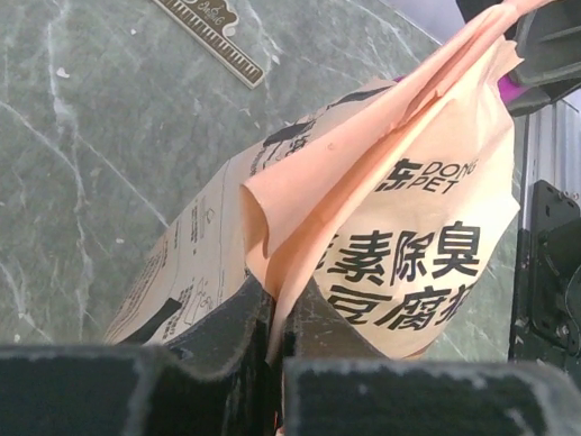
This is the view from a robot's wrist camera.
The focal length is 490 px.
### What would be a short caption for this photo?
Gripper holding a printed pet-product bag

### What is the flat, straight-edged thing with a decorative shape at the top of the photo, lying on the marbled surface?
A ruler

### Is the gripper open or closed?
The gripper is closed, pinching the thing it holds.

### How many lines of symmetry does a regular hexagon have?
A regular hexagon has six lines of symmetry.

### How distant is pixel (577, 366) from the bag seen at (416, 252)?
16.3 in

